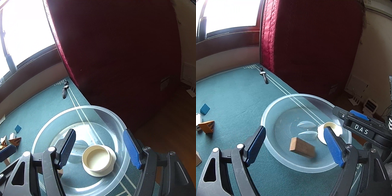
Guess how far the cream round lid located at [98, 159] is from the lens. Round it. 14 centimeters
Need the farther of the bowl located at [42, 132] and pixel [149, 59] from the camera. Pixel [149, 59]
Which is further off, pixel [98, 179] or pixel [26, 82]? Pixel [26, 82]
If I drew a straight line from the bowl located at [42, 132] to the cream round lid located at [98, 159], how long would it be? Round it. 16 centimeters
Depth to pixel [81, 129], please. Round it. 22 centimeters
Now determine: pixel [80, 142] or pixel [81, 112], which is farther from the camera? Pixel [81, 112]
